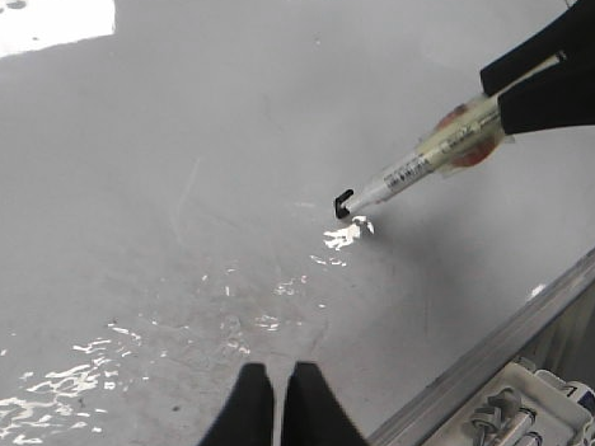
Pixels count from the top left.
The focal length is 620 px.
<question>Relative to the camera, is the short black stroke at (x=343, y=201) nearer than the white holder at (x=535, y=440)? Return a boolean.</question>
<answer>True</answer>
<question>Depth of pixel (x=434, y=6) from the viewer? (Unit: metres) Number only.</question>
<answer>0.450</answer>
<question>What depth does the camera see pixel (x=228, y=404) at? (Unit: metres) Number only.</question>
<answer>0.094</answer>
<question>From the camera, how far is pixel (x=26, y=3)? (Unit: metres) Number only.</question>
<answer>0.263</answer>
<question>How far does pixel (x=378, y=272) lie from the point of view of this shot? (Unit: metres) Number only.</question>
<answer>0.350</answer>
